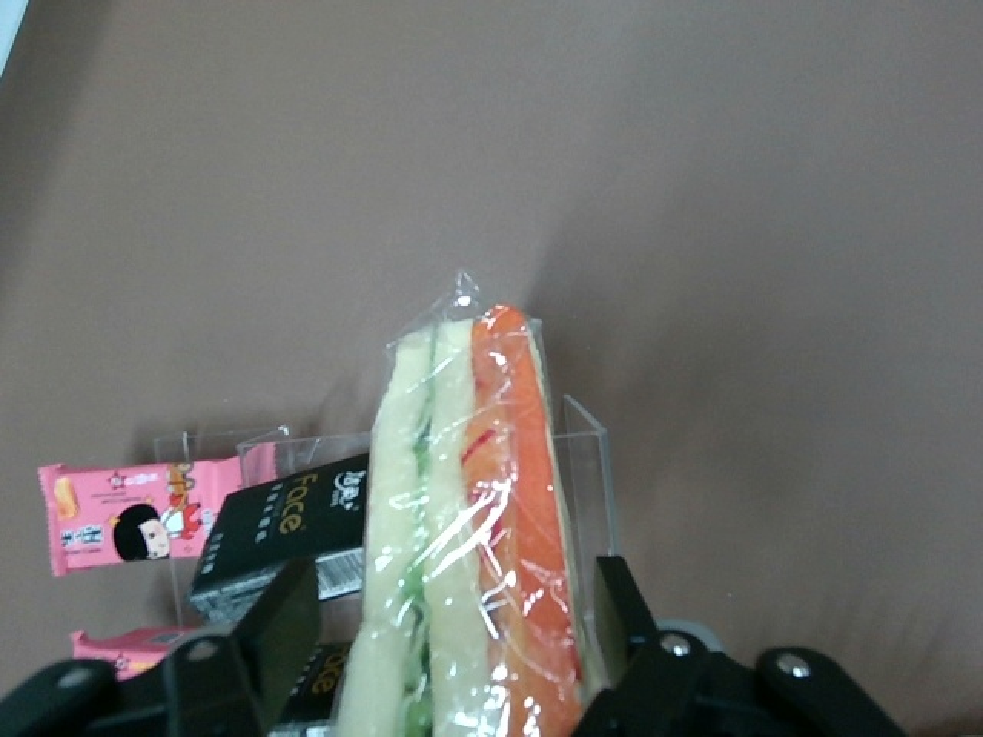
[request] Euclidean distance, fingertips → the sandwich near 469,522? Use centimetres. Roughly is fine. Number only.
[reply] 2
